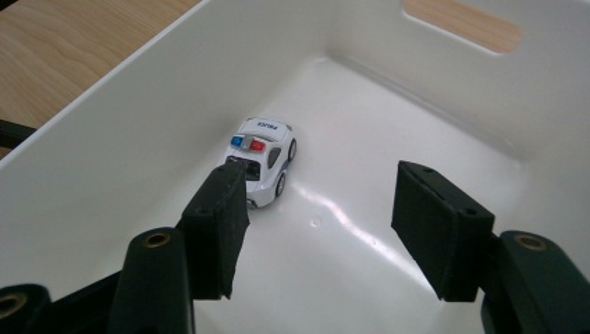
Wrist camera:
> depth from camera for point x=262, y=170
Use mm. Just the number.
177
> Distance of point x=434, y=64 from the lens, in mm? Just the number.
202
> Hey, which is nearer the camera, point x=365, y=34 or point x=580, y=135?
point x=580, y=135
